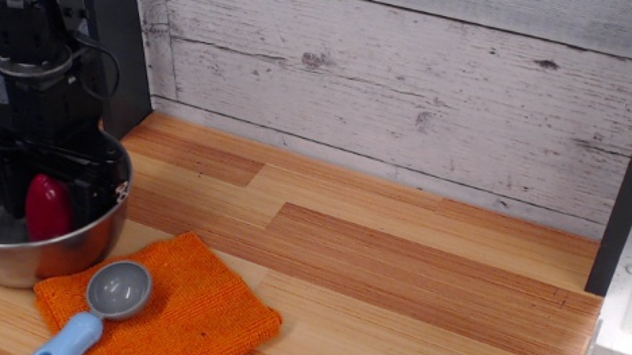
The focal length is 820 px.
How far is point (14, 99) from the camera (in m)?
0.449
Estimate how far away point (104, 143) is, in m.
0.464
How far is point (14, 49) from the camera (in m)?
0.425
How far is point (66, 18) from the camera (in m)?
0.420
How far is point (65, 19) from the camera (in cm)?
41.9
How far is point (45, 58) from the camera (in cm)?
42.7
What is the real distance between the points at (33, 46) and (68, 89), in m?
0.035
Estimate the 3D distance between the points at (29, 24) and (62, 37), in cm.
2.0
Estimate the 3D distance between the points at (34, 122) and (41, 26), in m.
0.057
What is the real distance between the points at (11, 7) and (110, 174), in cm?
10.0
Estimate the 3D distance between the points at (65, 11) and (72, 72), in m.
0.041
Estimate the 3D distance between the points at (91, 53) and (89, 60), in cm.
0.4
